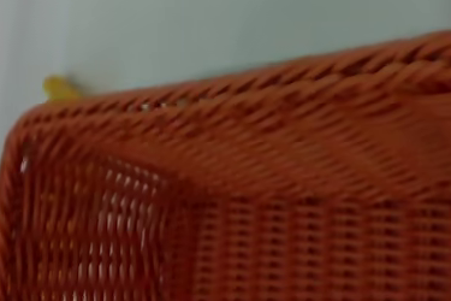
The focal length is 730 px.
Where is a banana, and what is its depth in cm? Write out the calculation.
Pixel: (59, 87)
Edge pixels: (43, 88), (77, 88)
Span in the image = 77 − 43 = 34 px
True span ≈ 2.2 cm
Distance from the camera = focal length × true span ÷ span in the image = 730 × 2.2 ÷ 34 = 47.2 cm
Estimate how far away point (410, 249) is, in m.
0.299
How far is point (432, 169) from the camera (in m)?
0.274
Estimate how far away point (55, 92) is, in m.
0.459
